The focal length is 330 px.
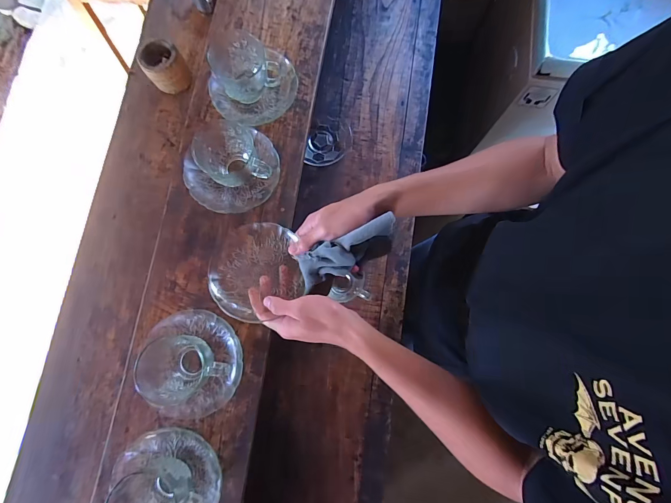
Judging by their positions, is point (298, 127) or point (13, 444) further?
point (13, 444)

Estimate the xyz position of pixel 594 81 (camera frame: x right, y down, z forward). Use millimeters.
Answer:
(262, -171, 336)

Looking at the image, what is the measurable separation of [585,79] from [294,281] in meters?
0.404

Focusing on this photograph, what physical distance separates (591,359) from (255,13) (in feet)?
2.205

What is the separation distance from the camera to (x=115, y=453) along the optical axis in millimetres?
429

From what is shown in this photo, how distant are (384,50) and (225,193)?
1.632 feet

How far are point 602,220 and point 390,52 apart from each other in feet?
2.104

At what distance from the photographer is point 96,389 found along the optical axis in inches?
23.42

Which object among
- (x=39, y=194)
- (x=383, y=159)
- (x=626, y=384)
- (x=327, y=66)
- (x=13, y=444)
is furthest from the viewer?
(x=39, y=194)

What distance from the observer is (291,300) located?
0.403 m

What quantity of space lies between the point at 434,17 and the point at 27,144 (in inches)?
84.81

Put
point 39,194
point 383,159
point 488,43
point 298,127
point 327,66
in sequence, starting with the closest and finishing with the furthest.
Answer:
point 298,127 < point 383,159 < point 327,66 < point 488,43 < point 39,194

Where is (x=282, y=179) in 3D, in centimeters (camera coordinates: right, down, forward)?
(-8.3, -11.2, 51.7)

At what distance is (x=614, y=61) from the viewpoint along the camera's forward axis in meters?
0.323

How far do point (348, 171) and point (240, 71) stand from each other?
0.264 m

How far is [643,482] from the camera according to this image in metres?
0.185

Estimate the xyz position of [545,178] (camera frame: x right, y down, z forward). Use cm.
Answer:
(26.4, -9.1, 41.5)

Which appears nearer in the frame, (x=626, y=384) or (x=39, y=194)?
(x=626, y=384)

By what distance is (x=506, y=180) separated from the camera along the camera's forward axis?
42.3 centimetres

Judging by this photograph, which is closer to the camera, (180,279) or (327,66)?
(180,279)

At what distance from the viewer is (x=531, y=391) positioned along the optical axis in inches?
10.80

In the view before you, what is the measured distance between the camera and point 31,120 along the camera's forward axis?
5.902 feet

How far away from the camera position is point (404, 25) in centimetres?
74.3
